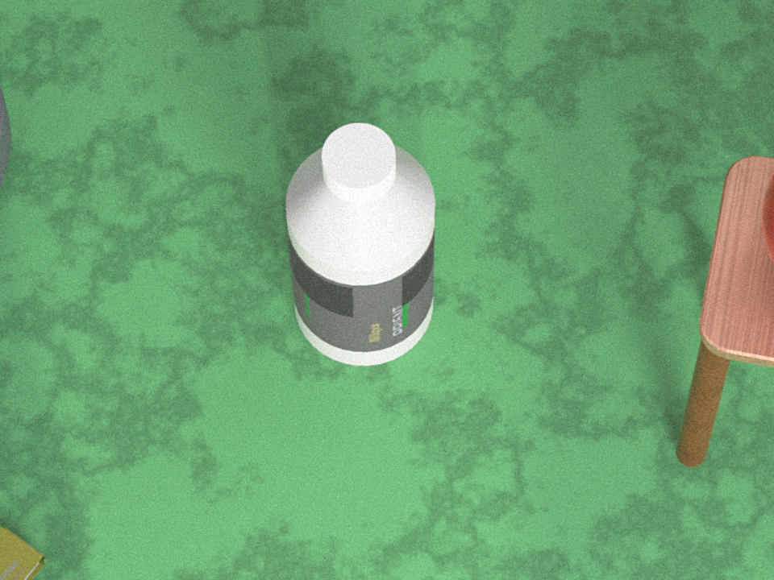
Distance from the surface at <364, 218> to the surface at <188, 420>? 0.5 feet.
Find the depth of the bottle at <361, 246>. 3.9 feet.
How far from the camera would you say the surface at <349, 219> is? 3.9 feet.
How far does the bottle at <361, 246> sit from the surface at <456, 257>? 0.4 feet.
